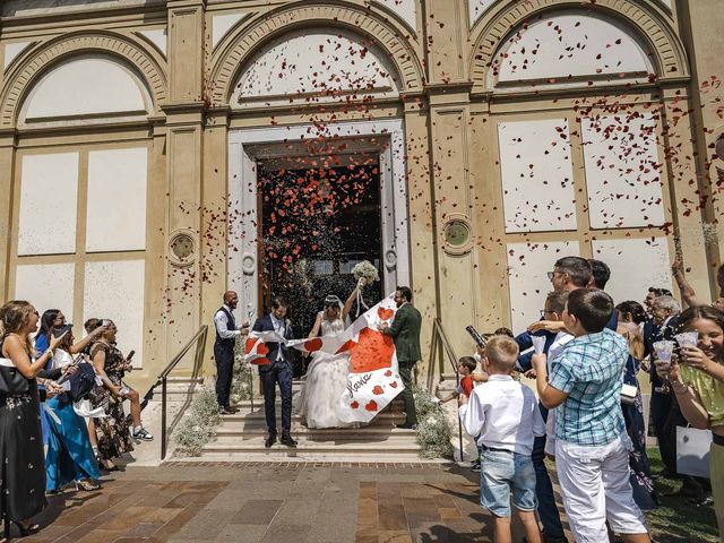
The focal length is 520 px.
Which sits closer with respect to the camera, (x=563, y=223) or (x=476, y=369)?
(x=476, y=369)

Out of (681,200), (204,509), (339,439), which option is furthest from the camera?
(681,200)

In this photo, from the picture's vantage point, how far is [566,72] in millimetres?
9094

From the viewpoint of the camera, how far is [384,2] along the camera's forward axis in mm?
9430

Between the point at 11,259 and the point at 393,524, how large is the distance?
9.12 metres

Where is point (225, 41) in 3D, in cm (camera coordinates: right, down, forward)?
(-253, -427, 962)

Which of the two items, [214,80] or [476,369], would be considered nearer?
[476,369]

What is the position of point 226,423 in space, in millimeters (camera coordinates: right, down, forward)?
(-1905, 2144, 7309)

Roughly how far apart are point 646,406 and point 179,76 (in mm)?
9623

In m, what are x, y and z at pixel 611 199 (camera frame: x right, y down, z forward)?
(4.21, -1.21, 8.76)

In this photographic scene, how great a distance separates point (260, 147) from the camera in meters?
9.62

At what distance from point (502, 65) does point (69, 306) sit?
29.4 feet

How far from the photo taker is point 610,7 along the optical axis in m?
9.05

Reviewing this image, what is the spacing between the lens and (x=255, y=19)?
962 centimetres

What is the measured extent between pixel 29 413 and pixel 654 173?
9.26 metres

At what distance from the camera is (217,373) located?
7.62 metres

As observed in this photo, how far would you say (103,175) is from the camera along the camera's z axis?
969 centimetres

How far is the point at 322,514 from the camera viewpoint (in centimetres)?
433

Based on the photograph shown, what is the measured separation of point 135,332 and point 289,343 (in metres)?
3.93

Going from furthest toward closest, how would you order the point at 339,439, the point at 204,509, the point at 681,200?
1. the point at 681,200
2. the point at 339,439
3. the point at 204,509

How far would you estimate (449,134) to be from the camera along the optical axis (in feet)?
29.2

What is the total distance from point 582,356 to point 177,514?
359 centimetres
